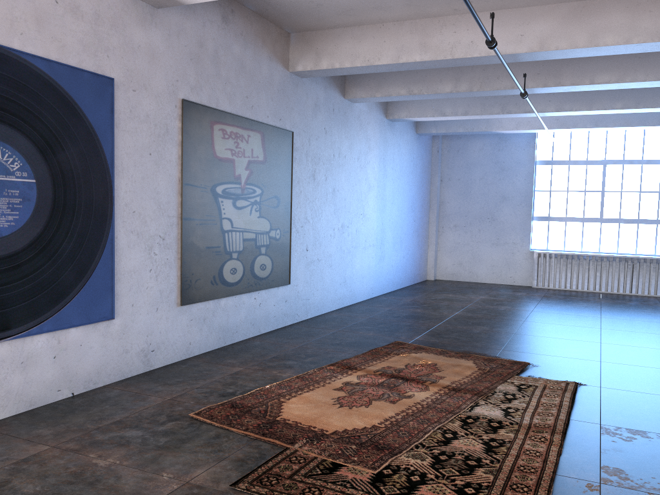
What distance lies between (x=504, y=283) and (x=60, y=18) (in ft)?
37.7

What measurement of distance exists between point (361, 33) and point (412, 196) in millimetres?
6018

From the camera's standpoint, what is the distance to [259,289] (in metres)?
7.29

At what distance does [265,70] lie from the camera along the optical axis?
7.15m

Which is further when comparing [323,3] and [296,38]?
[296,38]

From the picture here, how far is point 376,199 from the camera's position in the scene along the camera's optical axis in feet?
35.7

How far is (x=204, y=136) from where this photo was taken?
612 cm

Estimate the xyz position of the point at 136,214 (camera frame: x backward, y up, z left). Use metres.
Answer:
(-5.31, 0.43, 2.02)

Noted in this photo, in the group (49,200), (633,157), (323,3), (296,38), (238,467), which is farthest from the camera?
(633,157)

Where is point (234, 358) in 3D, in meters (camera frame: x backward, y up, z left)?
(-6.13, -1.06, 1.28)

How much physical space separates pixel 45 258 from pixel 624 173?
12122 mm

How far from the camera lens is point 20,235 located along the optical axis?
13.9 ft

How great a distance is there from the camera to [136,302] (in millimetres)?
5370

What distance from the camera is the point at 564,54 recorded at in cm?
648

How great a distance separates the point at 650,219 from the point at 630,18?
781 centimetres

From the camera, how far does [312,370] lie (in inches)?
222

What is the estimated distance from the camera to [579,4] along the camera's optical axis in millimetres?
6210

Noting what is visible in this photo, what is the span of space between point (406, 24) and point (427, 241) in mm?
7818

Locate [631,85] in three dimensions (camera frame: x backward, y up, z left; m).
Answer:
(-7.84, 2.40, -3.80)

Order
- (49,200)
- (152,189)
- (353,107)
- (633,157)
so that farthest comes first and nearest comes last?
1. (633,157)
2. (353,107)
3. (152,189)
4. (49,200)

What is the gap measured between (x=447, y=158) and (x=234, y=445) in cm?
1157

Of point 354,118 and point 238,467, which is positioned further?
point 354,118

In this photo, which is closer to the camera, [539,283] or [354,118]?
[354,118]
